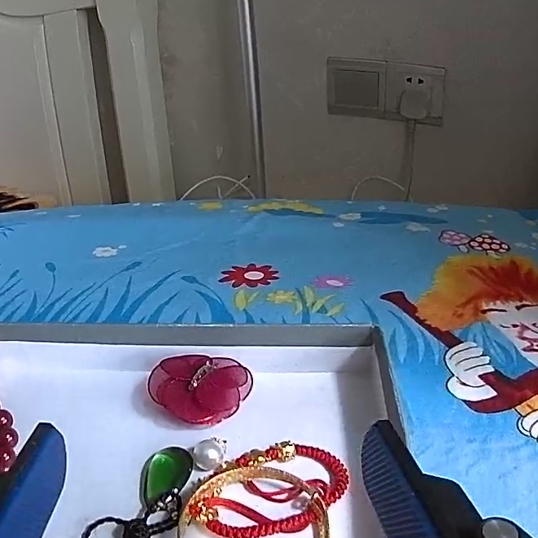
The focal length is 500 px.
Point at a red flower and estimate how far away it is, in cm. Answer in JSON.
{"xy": [199, 388], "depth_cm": 23.0}
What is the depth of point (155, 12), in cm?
68.5
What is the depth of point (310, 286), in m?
0.34
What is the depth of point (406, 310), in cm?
30.7
